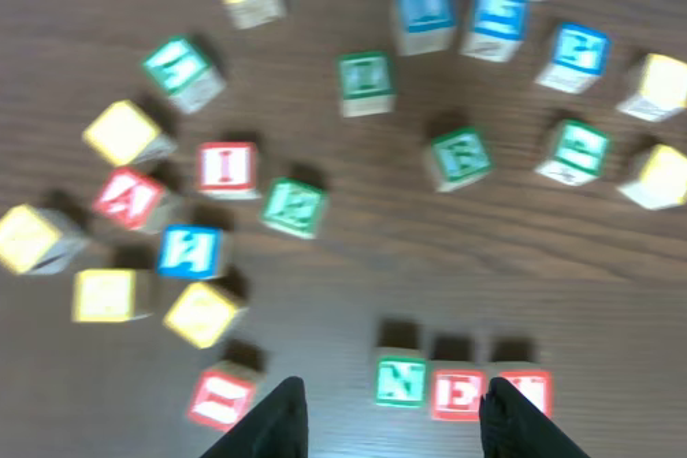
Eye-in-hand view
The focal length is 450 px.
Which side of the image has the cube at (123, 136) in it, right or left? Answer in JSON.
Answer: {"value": "left"}
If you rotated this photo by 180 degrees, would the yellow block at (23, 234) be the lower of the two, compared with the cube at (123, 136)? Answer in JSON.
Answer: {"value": "no"}
